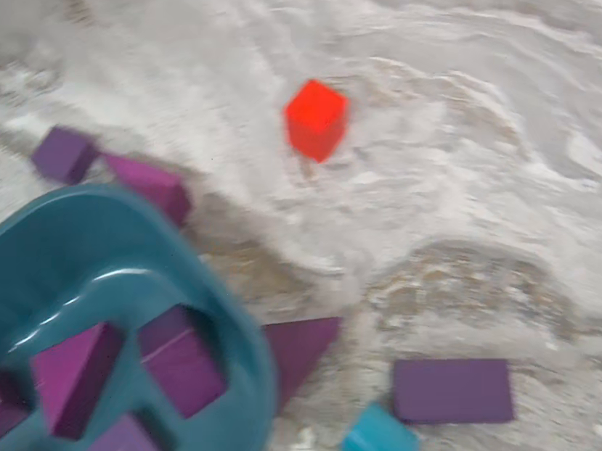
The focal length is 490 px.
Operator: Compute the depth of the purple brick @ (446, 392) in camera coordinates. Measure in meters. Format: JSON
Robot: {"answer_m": 0.252}
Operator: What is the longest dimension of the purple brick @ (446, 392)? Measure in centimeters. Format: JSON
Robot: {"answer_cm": 6.1}
